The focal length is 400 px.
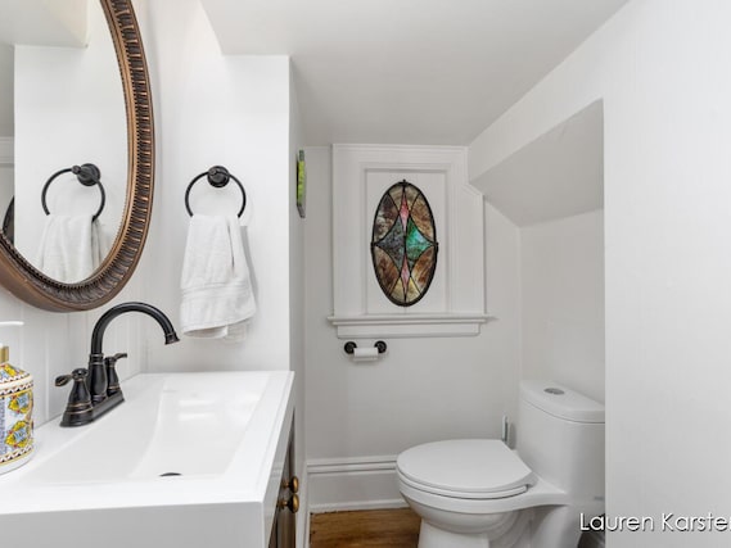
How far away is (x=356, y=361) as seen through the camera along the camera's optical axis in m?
2.20

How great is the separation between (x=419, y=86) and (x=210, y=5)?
2.59 ft

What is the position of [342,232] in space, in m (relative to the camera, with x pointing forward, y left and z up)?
(2.22, 0.13, 0.23)

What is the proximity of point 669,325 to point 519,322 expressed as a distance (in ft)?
4.57

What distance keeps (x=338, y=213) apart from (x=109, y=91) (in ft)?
4.35

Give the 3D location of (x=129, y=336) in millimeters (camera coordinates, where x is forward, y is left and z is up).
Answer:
(1115, 669, -178)

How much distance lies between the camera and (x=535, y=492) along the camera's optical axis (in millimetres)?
1552

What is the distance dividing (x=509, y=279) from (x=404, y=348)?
73cm

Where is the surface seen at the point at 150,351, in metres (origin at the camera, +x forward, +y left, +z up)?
(1.23, 0.67, -0.24)

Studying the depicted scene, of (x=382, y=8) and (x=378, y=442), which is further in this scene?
(x=378, y=442)

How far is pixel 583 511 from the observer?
1567 millimetres

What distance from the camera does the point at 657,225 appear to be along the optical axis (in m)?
1.01

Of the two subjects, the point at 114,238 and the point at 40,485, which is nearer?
the point at 40,485

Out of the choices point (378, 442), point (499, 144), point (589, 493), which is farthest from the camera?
point (378, 442)

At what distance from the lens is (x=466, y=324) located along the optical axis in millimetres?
2287

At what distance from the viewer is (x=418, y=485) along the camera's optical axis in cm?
155

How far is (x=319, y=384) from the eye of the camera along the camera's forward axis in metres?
2.18

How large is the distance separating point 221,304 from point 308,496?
1.45 metres

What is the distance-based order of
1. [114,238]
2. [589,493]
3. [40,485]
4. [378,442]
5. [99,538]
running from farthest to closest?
[378,442] → [589,493] → [114,238] → [40,485] → [99,538]

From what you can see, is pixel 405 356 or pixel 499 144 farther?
pixel 405 356

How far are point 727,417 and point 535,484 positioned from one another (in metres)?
0.92

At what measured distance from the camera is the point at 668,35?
97 centimetres

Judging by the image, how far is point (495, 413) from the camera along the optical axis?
2.33m
